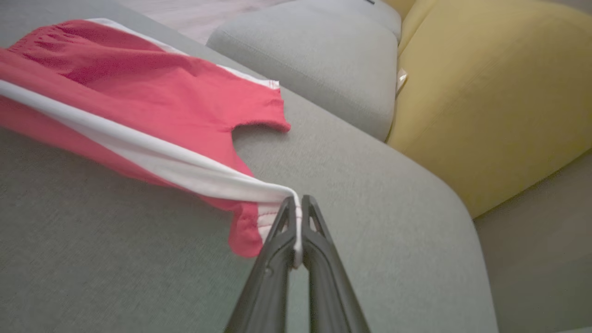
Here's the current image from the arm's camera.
Operator: How far off is the point at (275, 169) from whoever took this picture?
1) 14 centimetres 2) 29 centimetres 3) 20 centimetres
Robot: 2)
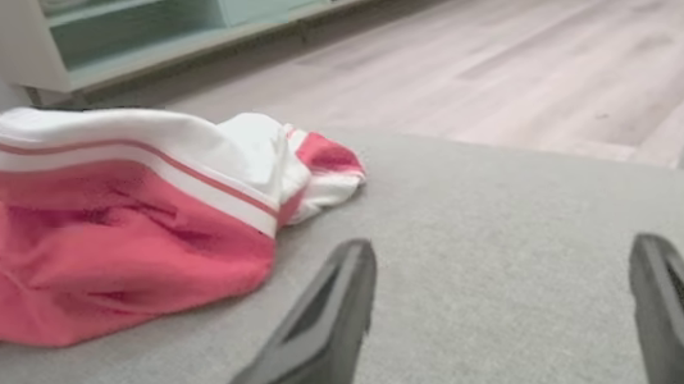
Operator: How far off is the point at (113, 9) from whoever took this picture?
1) 104 centimetres 2) 407 centimetres 3) 206 centimetres
Robot: 3)
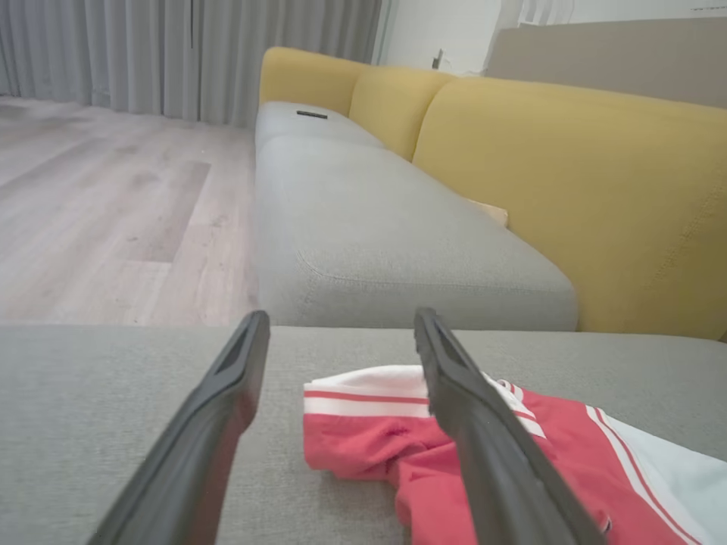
Operator: How far off is the point at (525, 383) from whoever took this picture?
1) 34 centimetres 2) 60 centimetres
Robot: 1)
